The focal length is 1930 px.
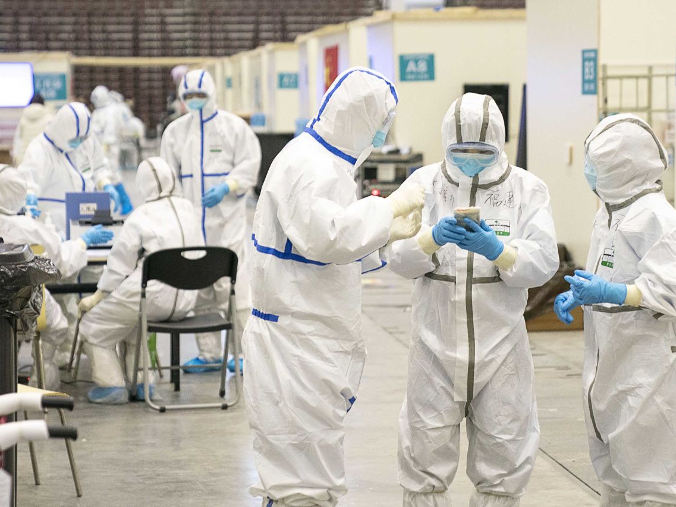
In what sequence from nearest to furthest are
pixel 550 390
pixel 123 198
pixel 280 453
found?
pixel 280 453
pixel 550 390
pixel 123 198

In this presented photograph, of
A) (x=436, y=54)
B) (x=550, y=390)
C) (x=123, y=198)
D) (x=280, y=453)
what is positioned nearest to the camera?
(x=280, y=453)

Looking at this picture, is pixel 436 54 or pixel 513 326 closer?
pixel 513 326

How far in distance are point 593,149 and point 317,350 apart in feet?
3.51

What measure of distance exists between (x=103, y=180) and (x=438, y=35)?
28.2ft

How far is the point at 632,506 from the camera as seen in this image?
5.62m

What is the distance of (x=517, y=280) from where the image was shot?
545cm

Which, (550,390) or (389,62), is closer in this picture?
(550,390)

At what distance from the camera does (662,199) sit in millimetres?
5511

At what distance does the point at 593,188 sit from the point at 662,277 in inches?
26.6

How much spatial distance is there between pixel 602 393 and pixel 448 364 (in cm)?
46

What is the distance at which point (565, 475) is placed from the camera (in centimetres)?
759

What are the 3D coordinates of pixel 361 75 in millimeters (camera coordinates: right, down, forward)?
(64, -478, 5191)

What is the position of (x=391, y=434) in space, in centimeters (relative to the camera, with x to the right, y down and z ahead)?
(24, 82, 874)

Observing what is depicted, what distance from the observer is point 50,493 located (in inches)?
286

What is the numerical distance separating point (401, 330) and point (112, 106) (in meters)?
24.8

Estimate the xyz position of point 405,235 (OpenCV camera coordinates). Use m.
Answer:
(0.18, -0.05, 5.20)

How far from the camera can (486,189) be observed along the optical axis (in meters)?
5.65

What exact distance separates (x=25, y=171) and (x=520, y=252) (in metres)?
6.71

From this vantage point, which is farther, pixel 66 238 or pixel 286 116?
pixel 286 116

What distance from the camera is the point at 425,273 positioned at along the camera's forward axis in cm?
574

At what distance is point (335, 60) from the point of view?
26.6 meters

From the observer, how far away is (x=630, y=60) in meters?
13.8
